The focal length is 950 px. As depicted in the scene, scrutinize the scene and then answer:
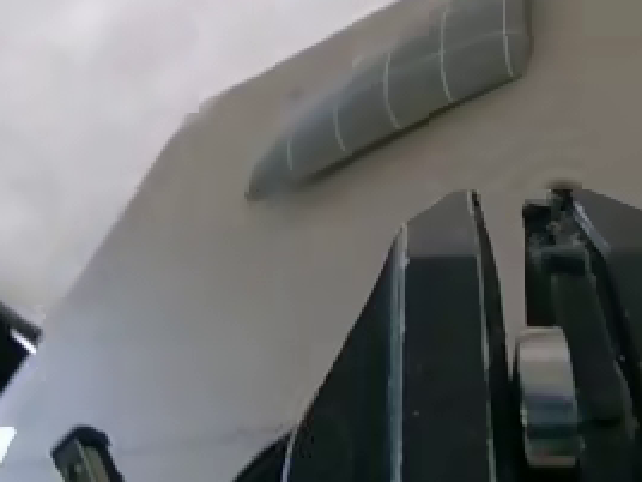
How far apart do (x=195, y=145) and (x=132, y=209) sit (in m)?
0.077

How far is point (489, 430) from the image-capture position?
6.3 cm

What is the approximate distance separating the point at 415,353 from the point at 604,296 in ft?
0.055

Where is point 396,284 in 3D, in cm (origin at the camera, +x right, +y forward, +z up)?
(0.6, 7.6, -0.3)

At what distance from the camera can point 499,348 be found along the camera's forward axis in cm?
7.0

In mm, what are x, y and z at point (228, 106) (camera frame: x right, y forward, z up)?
(-76, 796, 112)

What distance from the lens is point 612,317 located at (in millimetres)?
72

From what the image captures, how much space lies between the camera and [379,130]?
22.47 inches

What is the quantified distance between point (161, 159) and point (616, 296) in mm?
781

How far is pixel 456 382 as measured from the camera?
0.217 ft

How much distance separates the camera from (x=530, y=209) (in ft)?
0.295

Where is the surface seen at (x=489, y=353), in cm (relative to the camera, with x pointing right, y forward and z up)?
(1.2, 6.9, -0.8)

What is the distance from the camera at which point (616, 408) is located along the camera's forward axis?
0.212 feet

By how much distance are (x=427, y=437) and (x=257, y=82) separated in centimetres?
74.1

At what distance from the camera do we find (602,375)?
67mm

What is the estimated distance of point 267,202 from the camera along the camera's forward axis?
0.643 m
